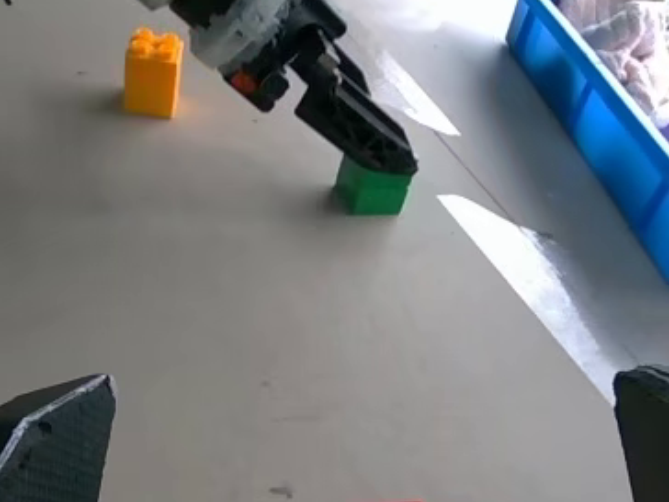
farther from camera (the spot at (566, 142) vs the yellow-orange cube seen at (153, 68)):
The spot at (566, 142)
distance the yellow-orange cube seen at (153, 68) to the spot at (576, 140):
29.2 cm
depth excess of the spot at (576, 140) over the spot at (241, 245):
16.1 cm
